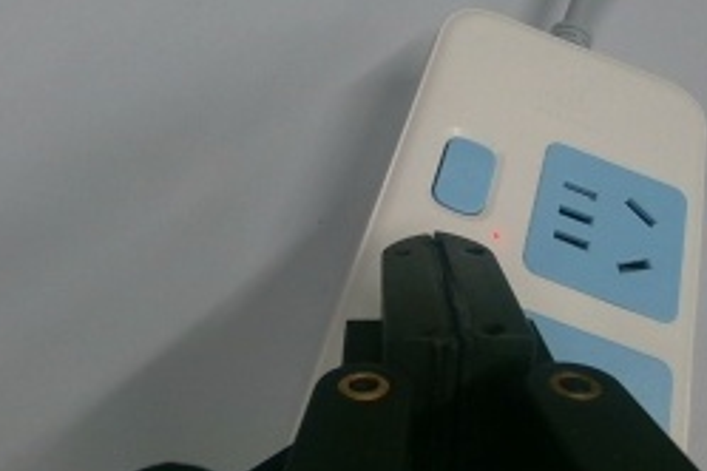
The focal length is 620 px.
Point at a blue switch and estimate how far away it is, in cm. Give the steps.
Location: (464, 174)
Endpoints: (439, 169), (488, 183)
Span in pixels = sqrt((488 - 439)**2 + (183 - 169)**2) = 51 px
Physical span ~ 1.1 cm
Depth = focal length * physical span / span in pixels = 620 * 1.1 / 51 = 13.4 cm
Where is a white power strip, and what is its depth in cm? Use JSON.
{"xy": [566, 69], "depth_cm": 14.8}
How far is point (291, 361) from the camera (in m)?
0.14
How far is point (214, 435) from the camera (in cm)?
12.8
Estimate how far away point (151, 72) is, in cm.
16.1
